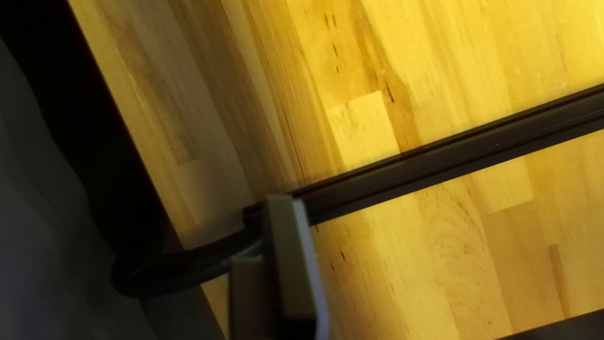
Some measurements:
### dist the black rail located at (514, 129) to the spot at pixel (544, 312)?
(A) 8 inches
(B) 15 inches
(C) 5 inches
(D) 11 inches
C

### dist the spot at pixel (200, 43) to the spot at pixel (579, 24)?
(A) 6 inches
(B) 9 inches
B

### dist the spot at pixel (57, 289) to the spot at pixel (200, 313)?
(A) 5 inches
(B) 7 inches
A

### dist the spot at pixel (399, 124) to the spot at pixel (243, 209)?
(A) 4 inches
(B) 2 inches
A

### How far away does the spot at pixel (57, 289) sit from the point where this was shot?
(A) 86 inches
(B) 42 inches
(C) 20 inches
(D) 10 inches
C

### what is distance of the spot at pixel (399, 124) to the camera
(A) 19 inches
(B) 39 inches
A

### Distance of the black rail located at (514, 129) from camera < 10 inches?
(A) Yes
(B) No
B

